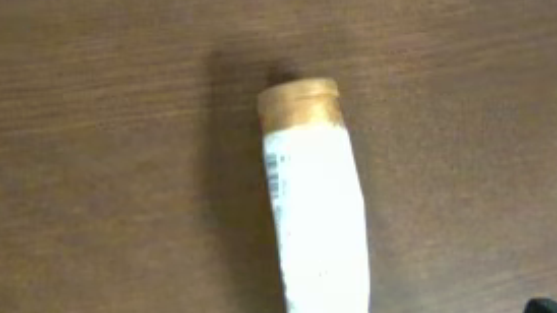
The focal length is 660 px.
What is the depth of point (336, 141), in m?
0.375
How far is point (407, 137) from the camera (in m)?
0.425
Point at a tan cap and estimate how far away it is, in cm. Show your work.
Location: (295, 104)
Edges: (258, 109), (335, 100)
Apparent size = √((335 − 258)² + (109 − 100)²) = 78 px
Actual size ≈ 4.5 cm
Distance from the camera = focal length × actual size / apparent size = 660 × 4.5 / 78 = 38.1 cm
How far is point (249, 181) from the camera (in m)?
0.414
